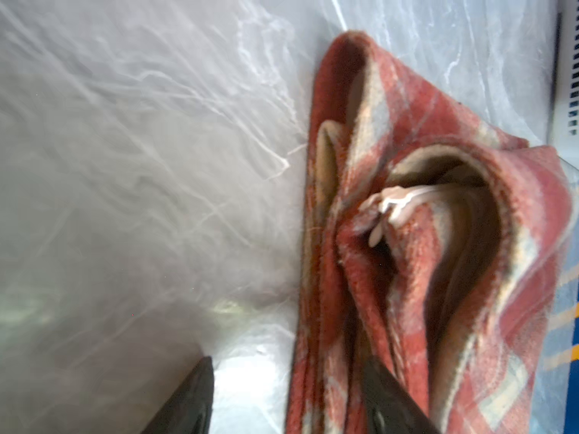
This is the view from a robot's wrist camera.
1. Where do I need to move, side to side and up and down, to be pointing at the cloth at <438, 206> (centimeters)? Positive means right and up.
[5.4, 5.2]
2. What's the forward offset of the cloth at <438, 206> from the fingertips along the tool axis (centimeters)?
2.4
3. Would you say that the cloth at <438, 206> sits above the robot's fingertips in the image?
yes
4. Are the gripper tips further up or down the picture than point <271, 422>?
up
